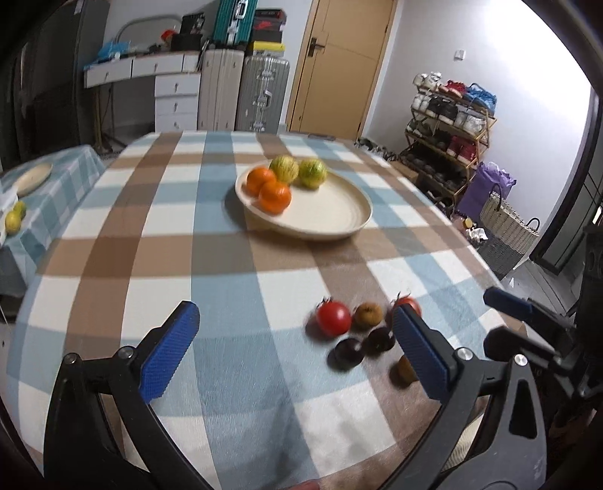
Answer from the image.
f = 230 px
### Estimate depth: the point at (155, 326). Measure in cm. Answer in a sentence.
Relative to the camera, the point at (155, 326) sits at a depth of 16.0 centimeters.

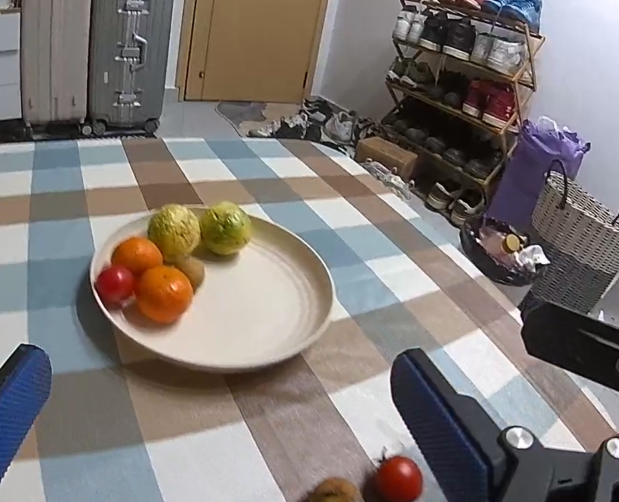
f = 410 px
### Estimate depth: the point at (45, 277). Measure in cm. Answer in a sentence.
Relative to the camera, the point at (45, 277) sits at a depth of 30.7 centimeters.

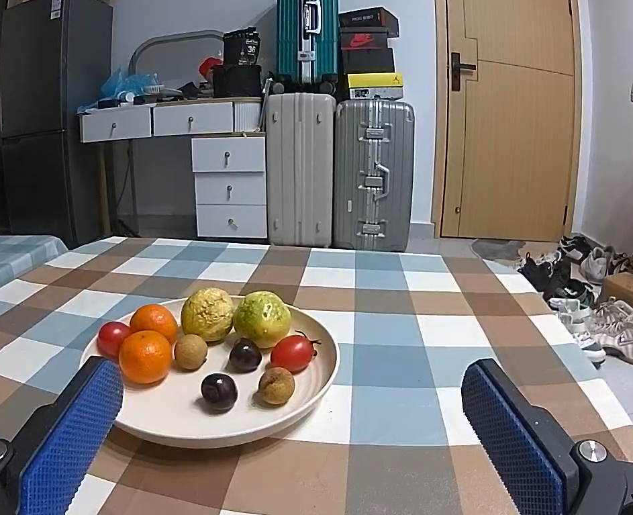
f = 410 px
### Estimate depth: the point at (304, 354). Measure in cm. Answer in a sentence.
Relative to the camera, the point at (304, 354) sits at a depth of 31.9 centimeters.

